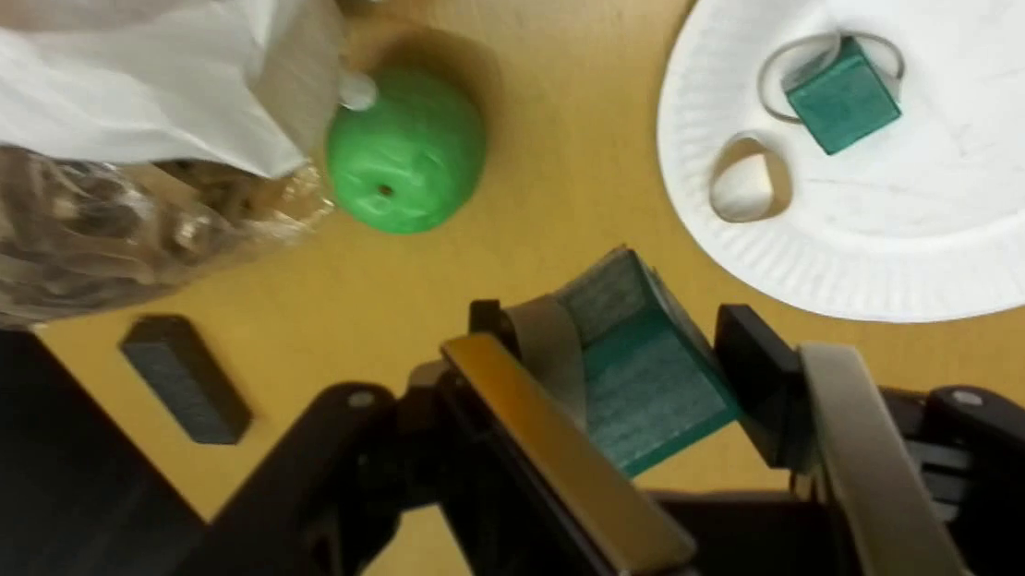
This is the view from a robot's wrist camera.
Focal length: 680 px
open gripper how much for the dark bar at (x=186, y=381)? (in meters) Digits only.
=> 0.061
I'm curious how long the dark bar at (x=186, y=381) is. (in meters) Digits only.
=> 0.138
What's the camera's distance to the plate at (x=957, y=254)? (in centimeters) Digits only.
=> 33.7
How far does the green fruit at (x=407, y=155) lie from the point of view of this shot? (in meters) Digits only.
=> 0.320
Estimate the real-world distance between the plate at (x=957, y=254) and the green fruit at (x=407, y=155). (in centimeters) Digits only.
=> 27.6
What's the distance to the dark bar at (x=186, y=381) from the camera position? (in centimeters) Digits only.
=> 55.6
